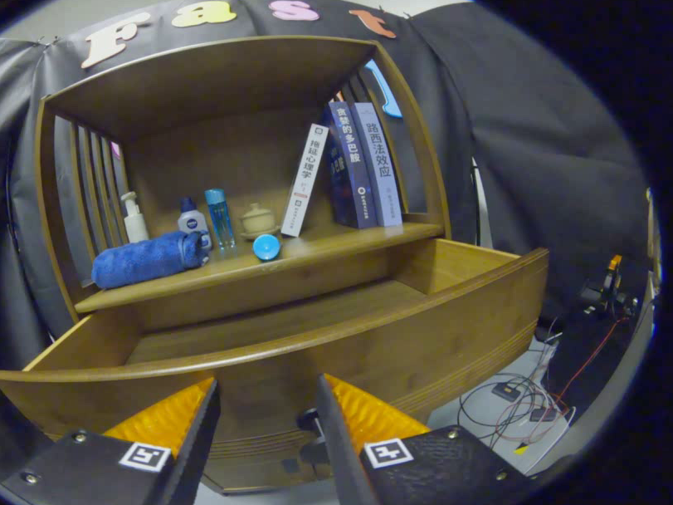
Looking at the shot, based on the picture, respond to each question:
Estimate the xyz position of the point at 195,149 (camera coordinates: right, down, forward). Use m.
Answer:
(-0.318, -0.298, 0.547)

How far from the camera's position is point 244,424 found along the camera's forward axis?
12.6 cm

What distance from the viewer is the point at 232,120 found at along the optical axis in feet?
1.853

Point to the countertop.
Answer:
(231,258)

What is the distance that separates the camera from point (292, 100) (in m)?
0.559

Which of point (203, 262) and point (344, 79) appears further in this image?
point (344, 79)

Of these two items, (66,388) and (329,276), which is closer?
(66,388)

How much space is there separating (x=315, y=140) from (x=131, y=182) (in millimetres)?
453

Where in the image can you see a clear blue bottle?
(219, 217)

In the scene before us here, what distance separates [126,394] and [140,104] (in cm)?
54.7

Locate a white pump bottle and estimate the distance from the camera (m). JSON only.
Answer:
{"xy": [134, 218], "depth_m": 0.443}

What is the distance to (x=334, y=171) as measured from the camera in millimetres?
515

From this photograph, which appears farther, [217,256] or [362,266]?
[362,266]

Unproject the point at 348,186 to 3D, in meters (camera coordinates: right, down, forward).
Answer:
(0.024, -0.131, 0.462)

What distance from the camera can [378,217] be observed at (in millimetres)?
448

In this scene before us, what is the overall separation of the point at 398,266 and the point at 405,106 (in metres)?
0.303

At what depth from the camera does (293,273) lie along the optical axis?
43.9 cm

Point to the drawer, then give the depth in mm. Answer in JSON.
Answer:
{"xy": [314, 358], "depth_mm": 136}

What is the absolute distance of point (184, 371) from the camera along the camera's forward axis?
0.113 metres

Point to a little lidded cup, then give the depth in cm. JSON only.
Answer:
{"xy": [257, 218], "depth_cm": 51.7}

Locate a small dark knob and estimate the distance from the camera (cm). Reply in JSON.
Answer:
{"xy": [308, 420], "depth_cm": 13.5}

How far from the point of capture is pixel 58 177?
16.97 inches

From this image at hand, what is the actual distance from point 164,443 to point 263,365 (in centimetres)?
7.3
